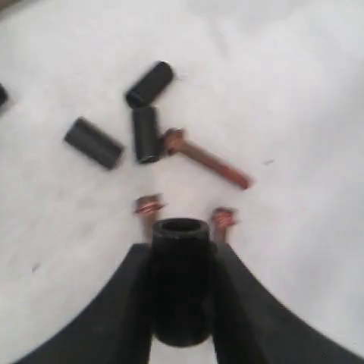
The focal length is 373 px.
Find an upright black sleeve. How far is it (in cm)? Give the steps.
Location: (180, 292)
Opposite edges: (178, 346), (181, 218)
Apparent size = √((181 - 178)² + (346 - 218)²) = 128 px
Real size ≈ 3.6 cm
Depth = focal length · real size / apparent size = 373 · 3.6 / 128 = 10.5 cm
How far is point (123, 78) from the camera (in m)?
0.325
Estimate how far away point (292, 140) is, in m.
0.382
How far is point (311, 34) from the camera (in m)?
0.441
